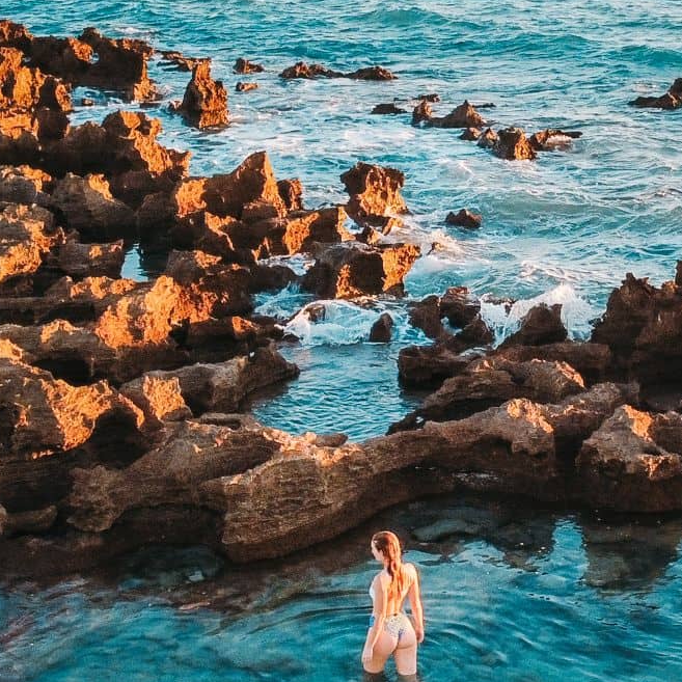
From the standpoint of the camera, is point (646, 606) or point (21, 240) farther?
point (21, 240)

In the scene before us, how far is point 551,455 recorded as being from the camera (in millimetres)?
17266

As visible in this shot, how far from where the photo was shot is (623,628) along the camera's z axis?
1468 centimetres

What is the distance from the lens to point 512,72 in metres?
44.8

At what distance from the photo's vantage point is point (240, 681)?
1385cm

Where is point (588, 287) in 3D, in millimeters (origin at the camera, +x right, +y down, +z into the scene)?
(4235, -926, 25825)

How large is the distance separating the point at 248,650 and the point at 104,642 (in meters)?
1.42

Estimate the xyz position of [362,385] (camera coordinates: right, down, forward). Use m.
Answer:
(0.31, 0.63, 21.24)

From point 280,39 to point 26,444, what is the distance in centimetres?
3485

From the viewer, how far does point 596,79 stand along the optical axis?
4311 cm

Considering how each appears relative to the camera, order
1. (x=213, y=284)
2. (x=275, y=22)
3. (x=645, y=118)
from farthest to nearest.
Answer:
(x=275, y=22), (x=645, y=118), (x=213, y=284)

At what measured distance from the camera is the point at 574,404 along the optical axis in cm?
1796

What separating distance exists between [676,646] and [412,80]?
31.8m

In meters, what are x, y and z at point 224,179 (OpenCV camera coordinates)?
(-2.12, -2.96, 27.77)

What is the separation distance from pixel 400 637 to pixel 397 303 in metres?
11.4

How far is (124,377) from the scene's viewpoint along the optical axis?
20.3 m

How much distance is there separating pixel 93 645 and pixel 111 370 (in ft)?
20.6

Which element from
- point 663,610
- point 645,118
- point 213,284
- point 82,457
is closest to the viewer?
point 663,610

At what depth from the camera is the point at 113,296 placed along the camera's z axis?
69.8 ft

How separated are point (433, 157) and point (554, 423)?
1762cm

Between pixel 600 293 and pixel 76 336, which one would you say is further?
pixel 600 293

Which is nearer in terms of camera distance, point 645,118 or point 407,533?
point 407,533

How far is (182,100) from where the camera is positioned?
40.9m
